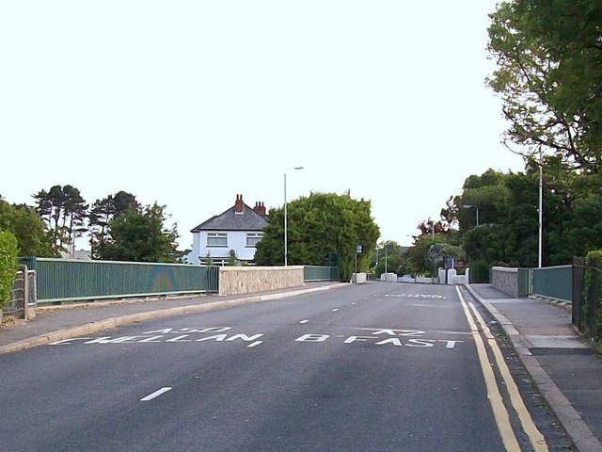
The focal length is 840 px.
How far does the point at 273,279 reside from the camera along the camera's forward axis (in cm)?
4778

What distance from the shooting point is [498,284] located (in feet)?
173

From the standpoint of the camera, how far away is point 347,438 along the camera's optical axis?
809 centimetres

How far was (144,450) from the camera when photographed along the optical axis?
752 centimetres

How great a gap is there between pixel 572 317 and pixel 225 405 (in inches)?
511

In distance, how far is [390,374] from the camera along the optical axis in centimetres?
1245

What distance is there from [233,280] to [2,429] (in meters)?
31.2

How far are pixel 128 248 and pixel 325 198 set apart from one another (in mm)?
28348

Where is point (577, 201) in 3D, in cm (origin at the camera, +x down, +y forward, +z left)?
(-183, 6406, -2105)

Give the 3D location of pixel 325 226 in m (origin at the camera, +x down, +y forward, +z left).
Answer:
(0.04, 75.75, -2.25)

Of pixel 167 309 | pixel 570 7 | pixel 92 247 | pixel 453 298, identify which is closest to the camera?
pixel 570 7

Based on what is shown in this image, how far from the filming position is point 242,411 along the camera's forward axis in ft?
30.9

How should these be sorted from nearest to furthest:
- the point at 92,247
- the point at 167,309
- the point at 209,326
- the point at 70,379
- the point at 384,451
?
the point at 384,451 → the point at 70,379 → the point at 209,326 → the point at 167,309 → the point at 92,247

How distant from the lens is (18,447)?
7668mm

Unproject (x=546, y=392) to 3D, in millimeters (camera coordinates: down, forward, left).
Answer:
(2096, 10609, -3106)

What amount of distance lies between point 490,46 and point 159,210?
34911mm

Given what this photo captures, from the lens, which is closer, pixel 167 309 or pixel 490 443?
pixel 490 443

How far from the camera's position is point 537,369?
499 inches

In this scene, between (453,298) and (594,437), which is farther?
(453,298)

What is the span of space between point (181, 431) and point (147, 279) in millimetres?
23183

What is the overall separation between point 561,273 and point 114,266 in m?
15.4

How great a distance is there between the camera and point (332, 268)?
244 feet

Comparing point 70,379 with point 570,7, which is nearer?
point 570,7
